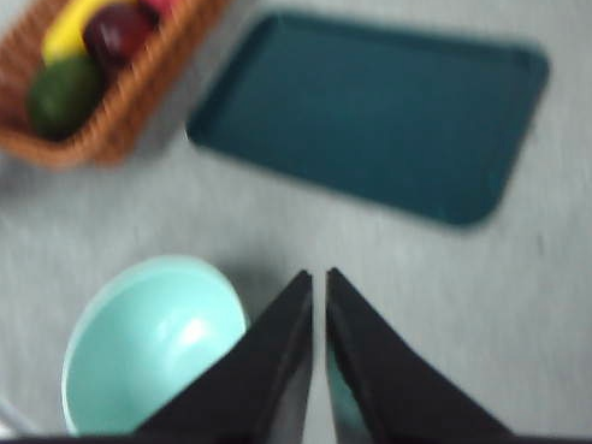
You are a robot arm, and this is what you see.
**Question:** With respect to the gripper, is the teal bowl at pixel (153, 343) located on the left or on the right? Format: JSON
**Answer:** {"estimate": "left"}

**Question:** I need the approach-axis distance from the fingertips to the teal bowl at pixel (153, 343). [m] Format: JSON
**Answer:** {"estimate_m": 0.200}

